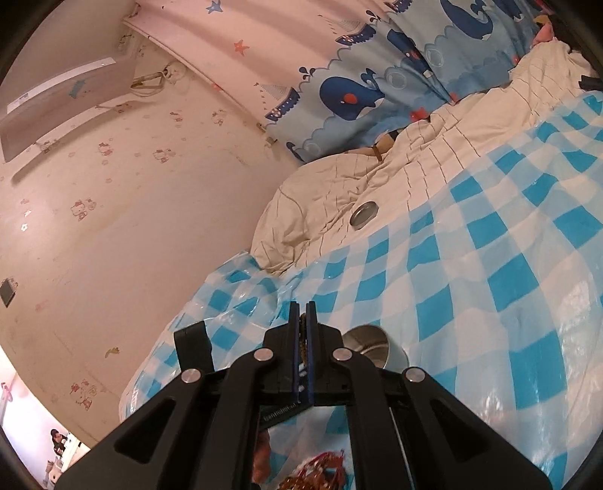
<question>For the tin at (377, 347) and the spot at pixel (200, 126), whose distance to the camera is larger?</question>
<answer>Looks like the spot at pixel (200, 126).</answer>
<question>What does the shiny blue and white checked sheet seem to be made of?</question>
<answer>It seems to be made of plastic.</answer>
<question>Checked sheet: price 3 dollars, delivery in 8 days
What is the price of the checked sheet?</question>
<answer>The checked sheet costs 3 dollars.</answer>
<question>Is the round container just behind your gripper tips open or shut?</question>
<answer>It is open at the top.</answer>
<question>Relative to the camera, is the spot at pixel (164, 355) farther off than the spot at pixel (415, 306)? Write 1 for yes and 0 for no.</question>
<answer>1</answer>
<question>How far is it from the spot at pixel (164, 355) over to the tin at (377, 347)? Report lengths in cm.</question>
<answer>Looks like 52.9 centimetres.</answer>
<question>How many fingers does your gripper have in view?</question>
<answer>Your gripper has two fingers in view.</answer>
